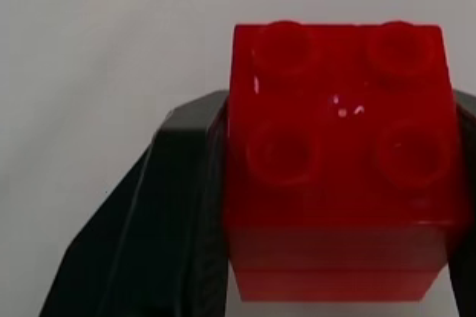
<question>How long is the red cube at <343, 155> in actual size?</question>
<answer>~4.4 cm.</answer>
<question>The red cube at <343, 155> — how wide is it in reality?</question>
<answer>~3.0 cm.</answer>
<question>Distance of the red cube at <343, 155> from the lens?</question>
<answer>~7.8 cm.</answer>
